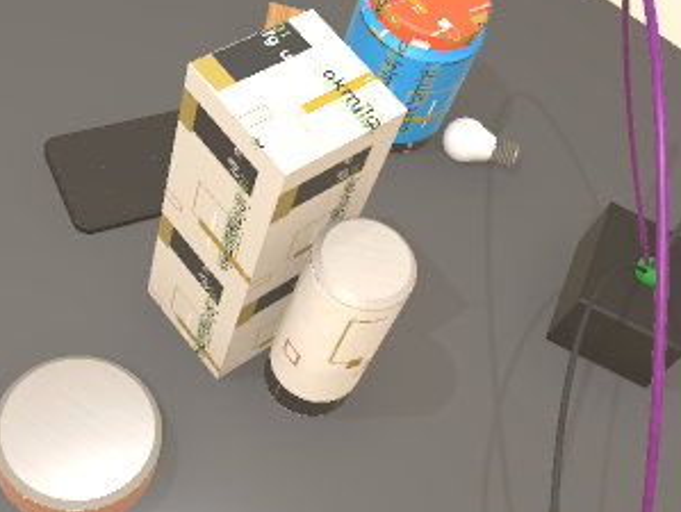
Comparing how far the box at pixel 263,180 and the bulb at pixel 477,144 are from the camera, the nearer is the box.
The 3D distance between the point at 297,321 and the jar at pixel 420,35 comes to 202 mm.
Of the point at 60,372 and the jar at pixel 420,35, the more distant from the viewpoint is the jar at pixel 420,35.
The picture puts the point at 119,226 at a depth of 637 mm.
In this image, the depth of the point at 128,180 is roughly 649 mm.
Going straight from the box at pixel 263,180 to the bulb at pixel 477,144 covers 291 mm.
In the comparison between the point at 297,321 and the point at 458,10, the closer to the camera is the point at 297,321.
